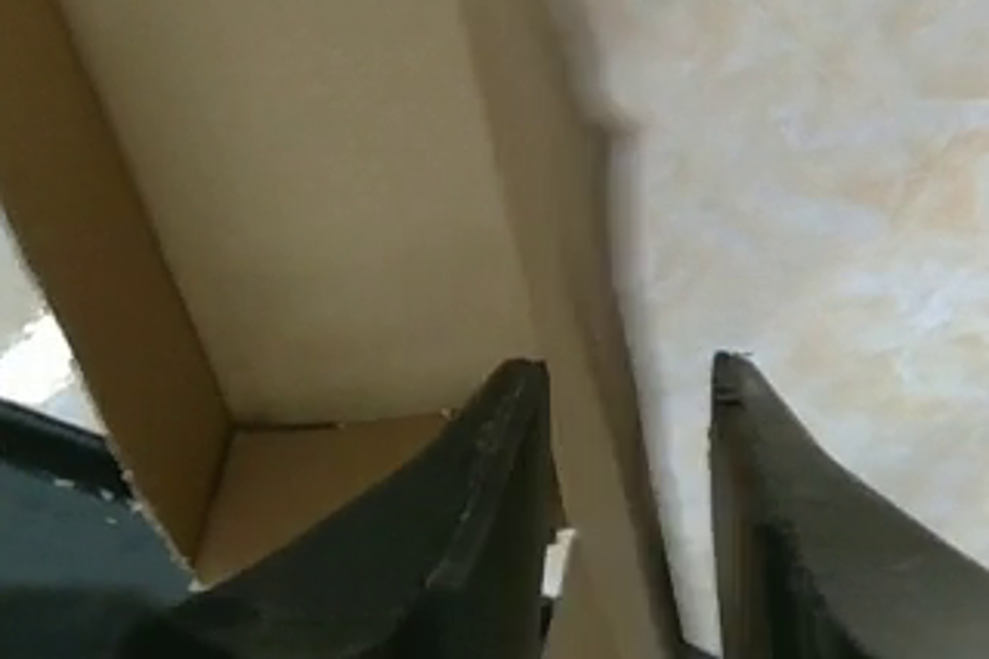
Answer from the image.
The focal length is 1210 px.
Input: Side of the cardboard near <251, 69> with respect to the end effector: left or right?
Output: Left.
Input: How much does the wrist need to advance for the fingertips to be even with the cardboard near <251, 69>, in centimeters?
Output: 13.0 cm.
